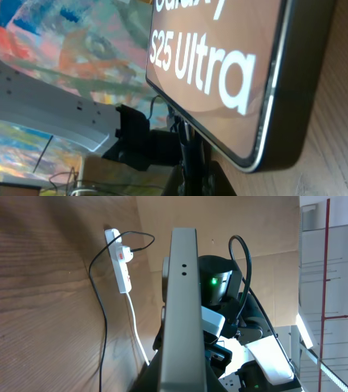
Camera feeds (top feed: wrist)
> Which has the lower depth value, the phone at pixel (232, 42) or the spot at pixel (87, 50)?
Of the phone at pixel (232, 42) and the spot at pixel (87, 50), the lower depth value goes to the phone at pixel (232, 42).
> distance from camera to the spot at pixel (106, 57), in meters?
Measured from the camera, the spot at pixel (106, 57) is 1.056m away.
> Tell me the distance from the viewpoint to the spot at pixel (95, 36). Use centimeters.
The spot at pixel (95, 36) has a depth from the camera of 96.7cm.
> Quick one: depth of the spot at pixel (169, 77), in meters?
In camera coordinates, the spot at pixel (169, 77) has a depth of 0.084m.
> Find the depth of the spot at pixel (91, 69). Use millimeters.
The range from the camera to the spot at pixel (91, 69) is 1100mm.
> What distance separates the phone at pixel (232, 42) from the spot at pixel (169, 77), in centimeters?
The straight-line distance between the phone at pixel (232, 42) and the spot at pixel (169, 77) is 3.8cm.
